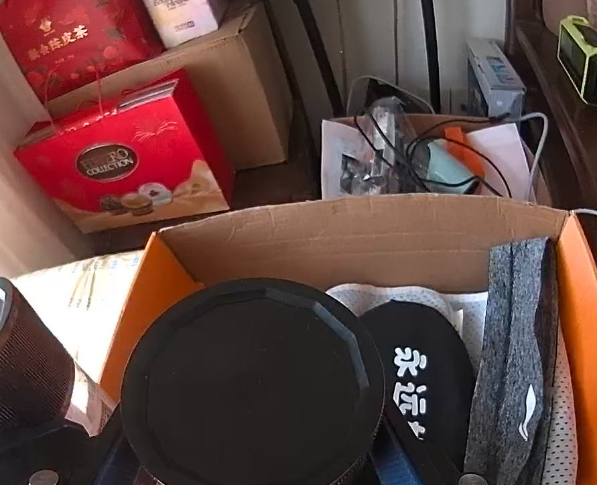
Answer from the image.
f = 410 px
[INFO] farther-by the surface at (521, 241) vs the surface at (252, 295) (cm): 14.9
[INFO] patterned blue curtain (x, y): Not in the image.
